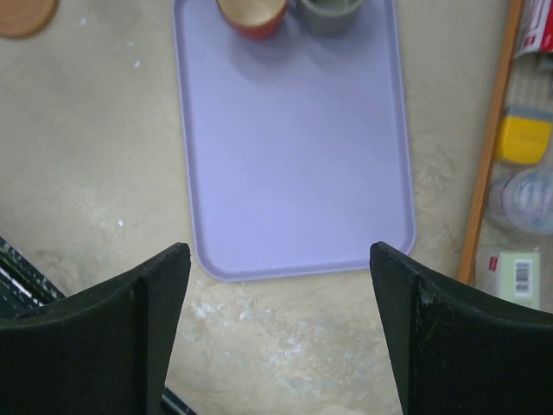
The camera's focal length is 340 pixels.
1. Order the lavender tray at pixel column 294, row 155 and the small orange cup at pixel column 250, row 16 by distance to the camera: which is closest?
The small orange cup.
